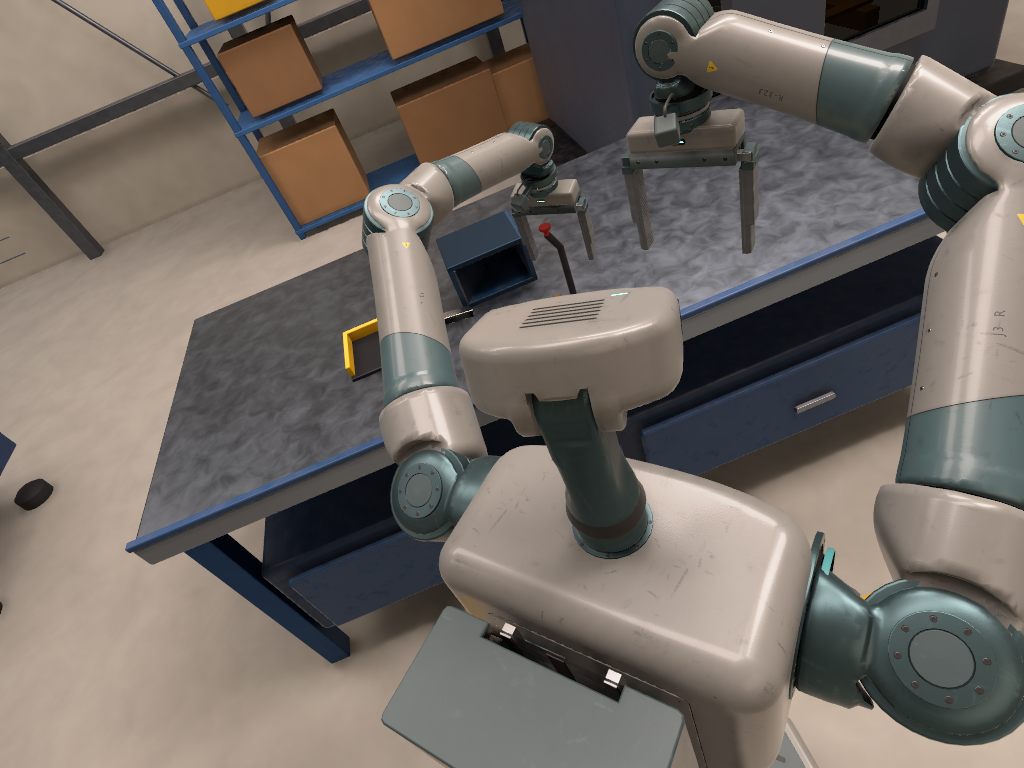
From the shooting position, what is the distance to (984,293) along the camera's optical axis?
0.477 m

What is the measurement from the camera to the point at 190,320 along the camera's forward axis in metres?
4.051

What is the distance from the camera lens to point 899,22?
2712mm

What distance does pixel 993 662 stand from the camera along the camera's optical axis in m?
0.396

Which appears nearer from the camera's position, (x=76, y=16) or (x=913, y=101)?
(x=913, y=101)

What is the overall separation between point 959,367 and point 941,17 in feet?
11.030

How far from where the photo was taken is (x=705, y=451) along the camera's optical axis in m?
1.713

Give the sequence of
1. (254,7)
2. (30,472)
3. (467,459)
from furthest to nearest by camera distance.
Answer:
(254,7)
(30,472)
(467,459)

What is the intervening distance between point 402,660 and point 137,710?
98.8cm

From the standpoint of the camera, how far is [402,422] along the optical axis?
27.37 inches

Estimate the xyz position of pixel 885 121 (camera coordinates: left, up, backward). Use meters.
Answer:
(-0.352, 0.247, -0.558)

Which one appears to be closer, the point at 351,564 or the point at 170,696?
the point at 351,564

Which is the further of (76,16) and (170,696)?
(76,16)

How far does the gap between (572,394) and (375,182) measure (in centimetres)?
464.6

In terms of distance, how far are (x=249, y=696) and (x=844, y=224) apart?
2.246m

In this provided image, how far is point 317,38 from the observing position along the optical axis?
519.5 centimetres

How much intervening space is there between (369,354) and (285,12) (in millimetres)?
4917

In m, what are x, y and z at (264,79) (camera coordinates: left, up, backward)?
(1.588, 1.954, -3.802)

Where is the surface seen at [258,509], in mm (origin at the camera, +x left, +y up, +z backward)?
(586, -290, -1370)

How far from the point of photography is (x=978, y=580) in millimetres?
413

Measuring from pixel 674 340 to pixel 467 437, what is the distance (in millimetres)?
371

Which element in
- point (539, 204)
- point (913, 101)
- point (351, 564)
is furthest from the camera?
point (351, 564)

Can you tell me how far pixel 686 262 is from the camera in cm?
149.0
